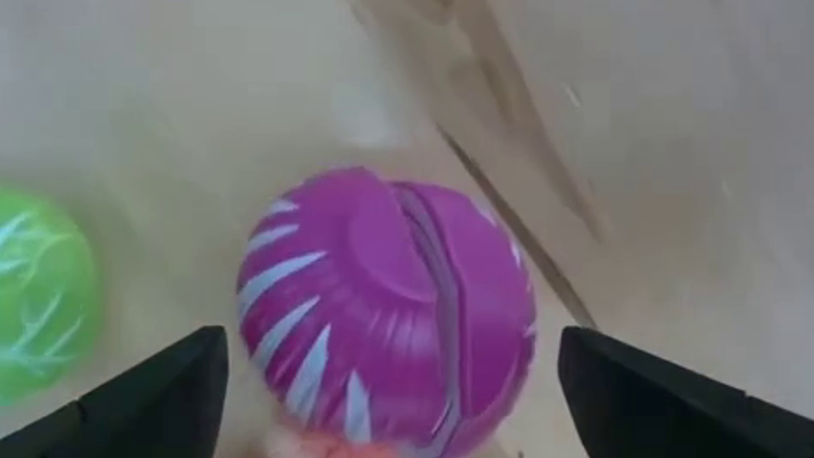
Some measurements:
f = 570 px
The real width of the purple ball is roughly 0.053 m.
